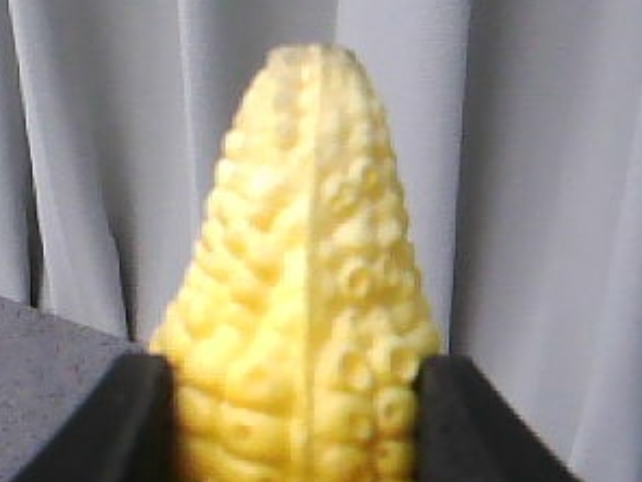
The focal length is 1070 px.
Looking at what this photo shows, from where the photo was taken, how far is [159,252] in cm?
77.6

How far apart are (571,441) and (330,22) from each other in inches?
11.48

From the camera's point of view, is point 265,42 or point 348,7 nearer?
point 348,7

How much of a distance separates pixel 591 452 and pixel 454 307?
0.12 meters

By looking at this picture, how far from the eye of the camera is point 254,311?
4.22 inches

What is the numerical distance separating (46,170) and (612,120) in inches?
15.26

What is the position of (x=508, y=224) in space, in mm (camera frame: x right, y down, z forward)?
(109, -10, 627)

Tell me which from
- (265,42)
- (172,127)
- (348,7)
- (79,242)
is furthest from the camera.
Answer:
(79,242)

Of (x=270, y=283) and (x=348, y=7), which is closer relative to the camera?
(x=270, y=283)

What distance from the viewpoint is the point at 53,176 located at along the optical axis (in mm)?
741

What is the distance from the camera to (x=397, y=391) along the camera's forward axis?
0.10 metres

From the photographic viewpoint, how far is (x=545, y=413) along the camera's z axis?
67.3 centimetres

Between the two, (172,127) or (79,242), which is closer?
(172,127)

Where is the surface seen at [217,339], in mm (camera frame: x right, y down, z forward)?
(-10, 10, 108)

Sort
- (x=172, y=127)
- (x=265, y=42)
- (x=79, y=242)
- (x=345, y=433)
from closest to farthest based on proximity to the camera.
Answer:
(x=345, y=433) < (x=265, y=42) < (x=172, y=127) < (x=79, y=242)

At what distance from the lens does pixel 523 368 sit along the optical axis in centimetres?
67.5

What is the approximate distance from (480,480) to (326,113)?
0.04 m

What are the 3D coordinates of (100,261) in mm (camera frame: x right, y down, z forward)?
(-160, 15, 778)

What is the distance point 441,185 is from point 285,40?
0.13 meters

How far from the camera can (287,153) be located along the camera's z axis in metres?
0.11

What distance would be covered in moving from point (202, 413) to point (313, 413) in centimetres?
1.1

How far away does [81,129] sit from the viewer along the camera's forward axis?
72.8cm

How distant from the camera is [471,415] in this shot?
0.10 m
